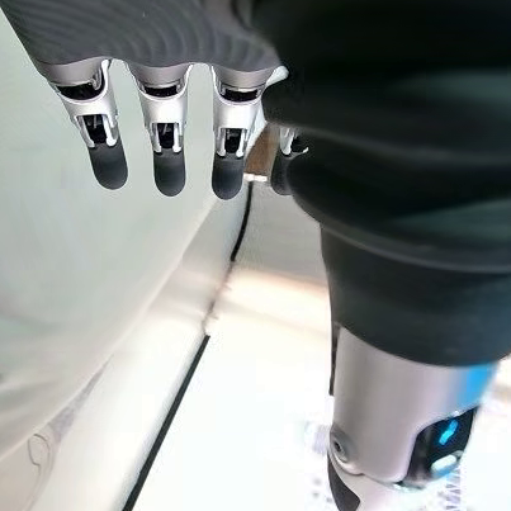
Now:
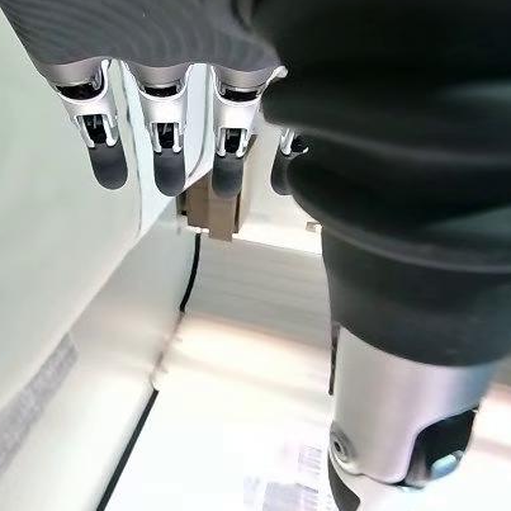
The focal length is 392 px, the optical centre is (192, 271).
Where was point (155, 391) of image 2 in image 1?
[206, 336]
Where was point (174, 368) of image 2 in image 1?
[224, 315]
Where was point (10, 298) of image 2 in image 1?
[148, 228]
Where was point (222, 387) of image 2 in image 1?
[273, 335]
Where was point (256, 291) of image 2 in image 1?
[310, 240]
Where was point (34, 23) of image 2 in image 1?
on the gripper
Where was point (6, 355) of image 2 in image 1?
[140, 284]
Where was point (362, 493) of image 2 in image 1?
on the gripper
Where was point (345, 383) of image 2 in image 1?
on the gripper
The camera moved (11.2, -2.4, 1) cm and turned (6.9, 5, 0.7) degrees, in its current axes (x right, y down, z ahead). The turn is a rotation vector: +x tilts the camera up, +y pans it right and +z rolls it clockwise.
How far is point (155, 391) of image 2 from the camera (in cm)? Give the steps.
Same point in image 1: (206, 336)
Lens distortion: small
Without the rotation = (206, 336) rotated by (-6.9, -5, -0.7) degrees = (173, 386)
Parallax in x = 173 - 155 = 18 px
Pixels from centre = 173 - 192 = -19 px
Depth = (focal length * move right - pixels from centre * move ahead) / parallax = (392 * 11.2 - (-19) * 1) / 18 = (4390.4 - (-19)) / 18 = 4409.4 / 18 = 245.0 cm
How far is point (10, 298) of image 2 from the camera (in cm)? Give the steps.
Same point in image 1: (148, 228)
Lens distortion: small
Without the rotation = (148, 228) rotated by (-6.9, -5, -0.7) degrees = (113, 276)
Parallax in x = 113 - 10 = 103 px
Pixels from centre = 113 - 192 = -79 px
Depth = (focal length * move right - pixels from centre * move ahead) / parallax = (392 * 11.2 - (-79) * 1) / 103 = (4390.4 - (-79)) / 103 = 4469.4 / 103 = 43.4 cm
